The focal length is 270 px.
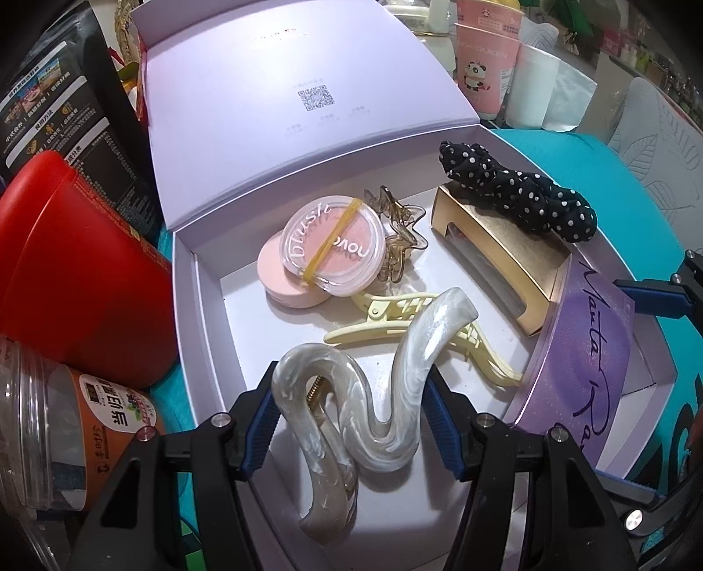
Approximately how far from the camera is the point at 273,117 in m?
0.129

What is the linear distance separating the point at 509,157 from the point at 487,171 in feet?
0.183

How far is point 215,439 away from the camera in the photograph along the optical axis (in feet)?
0.207

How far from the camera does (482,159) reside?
118 millimetres

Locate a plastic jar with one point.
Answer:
(52,421)

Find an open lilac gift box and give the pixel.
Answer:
[206, 316]

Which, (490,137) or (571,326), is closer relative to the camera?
(571,326)

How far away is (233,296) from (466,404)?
5.85 inches

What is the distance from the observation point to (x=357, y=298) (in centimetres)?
13.6

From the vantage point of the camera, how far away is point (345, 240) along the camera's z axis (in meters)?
0.130

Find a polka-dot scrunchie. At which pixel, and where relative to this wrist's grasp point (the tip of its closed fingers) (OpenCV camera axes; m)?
(519, 188), offset (0.088, -0.091, -0.019)

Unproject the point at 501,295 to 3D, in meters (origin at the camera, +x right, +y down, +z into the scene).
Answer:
(0.089, -0.001, 0.140)

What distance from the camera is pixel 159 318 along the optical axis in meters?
0.133

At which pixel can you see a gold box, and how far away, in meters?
(501, 250), 0.123 meters

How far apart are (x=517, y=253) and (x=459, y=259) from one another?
4.7 cm

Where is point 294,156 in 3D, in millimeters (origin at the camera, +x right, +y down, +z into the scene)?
(-31, -78, 132)

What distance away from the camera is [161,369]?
140mm

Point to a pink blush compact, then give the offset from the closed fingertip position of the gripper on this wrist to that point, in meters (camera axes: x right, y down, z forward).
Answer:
[333,245], offset (-0.008, -0.060, 0.000)

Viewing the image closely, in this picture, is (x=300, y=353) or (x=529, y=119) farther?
(x=529, y=119)

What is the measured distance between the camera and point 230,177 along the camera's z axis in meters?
0.128

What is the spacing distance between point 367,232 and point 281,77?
0.404ft

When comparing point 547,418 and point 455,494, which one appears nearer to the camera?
point 547,418

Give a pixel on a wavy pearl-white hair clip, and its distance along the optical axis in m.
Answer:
[407, 388], 0.091 m
